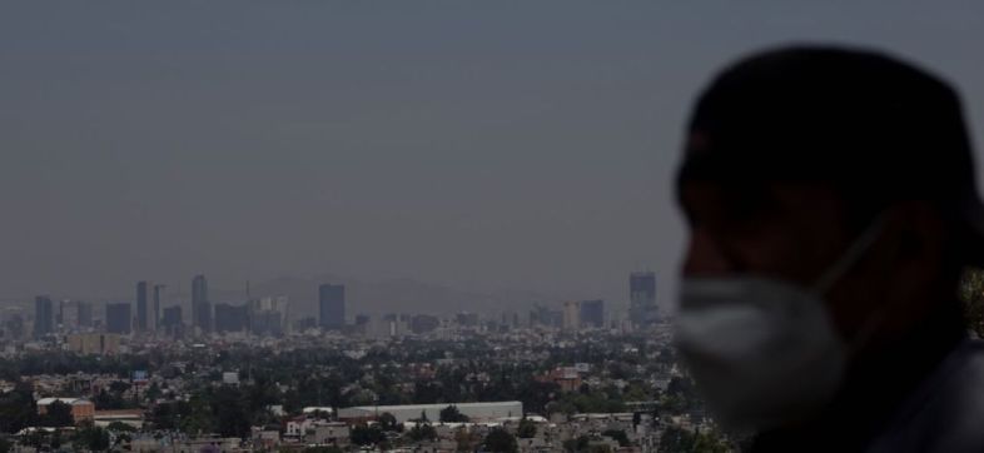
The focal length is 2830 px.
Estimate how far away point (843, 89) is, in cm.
189.0
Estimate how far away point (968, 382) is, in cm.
193.9
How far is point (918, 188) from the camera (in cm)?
190.0
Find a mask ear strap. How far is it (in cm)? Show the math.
Location: (850, 255)
Opposite edges: (818, 292), (884, 214)
Size in pixels = √((884 - 818)² + (292 - 214)²) = 102 px
Real size ≈ 6.6 cm
Distance = focal length × real size / size in pixels = 2830 × 6.6 / 102 = 183.1 cm
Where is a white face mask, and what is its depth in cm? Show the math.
Location: (765, 343)
Opposite edges: (695, 381), (880, 228)
Size in pixels = √((880 - 695)² + (381 - 228)²) = 240 px
Real size ≈ 15.6 cm
Distance = focal length × real size / size in pixels = 2830 × 15.6 / 240 = 183.9 cm
